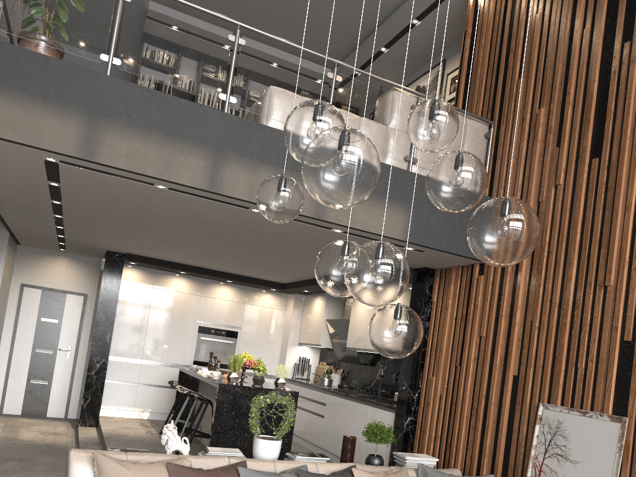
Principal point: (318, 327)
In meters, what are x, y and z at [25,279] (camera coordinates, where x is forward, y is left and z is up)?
(8.59, 4.63, 0.75)

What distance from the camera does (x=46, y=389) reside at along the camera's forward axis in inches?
343

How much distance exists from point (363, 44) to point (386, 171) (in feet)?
12.3

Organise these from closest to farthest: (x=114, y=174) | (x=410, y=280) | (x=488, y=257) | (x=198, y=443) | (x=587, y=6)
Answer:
(x=488, y=257) → (x=114, y=174) → (x=587, y=6) → (x=410, y=280) → (x=198, y=443)

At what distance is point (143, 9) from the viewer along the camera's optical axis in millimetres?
3826

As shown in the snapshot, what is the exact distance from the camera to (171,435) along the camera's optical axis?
3.77 metres

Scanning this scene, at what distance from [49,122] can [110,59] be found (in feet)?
2.09

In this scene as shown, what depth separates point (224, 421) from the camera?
18.5ft

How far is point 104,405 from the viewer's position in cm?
809

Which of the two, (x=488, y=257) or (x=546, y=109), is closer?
(x=488, y=257)

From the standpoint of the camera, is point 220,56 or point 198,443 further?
point 198,443

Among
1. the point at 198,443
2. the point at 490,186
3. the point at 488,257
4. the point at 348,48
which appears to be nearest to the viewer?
the point at 488,257

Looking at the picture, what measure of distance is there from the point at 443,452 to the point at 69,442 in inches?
191

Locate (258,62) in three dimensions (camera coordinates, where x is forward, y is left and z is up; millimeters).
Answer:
(4177, 460, 2033)

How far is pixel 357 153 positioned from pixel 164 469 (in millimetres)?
2398

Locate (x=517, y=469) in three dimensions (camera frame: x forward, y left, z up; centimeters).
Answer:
(431, -158, -113)

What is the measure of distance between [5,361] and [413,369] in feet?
21.4

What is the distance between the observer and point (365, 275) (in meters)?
1.88

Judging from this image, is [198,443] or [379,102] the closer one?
[379,102]

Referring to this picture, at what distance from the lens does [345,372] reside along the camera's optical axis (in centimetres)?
829

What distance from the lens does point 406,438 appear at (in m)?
5.61

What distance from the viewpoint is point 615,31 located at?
4.12m

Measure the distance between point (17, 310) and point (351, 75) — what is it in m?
6.28
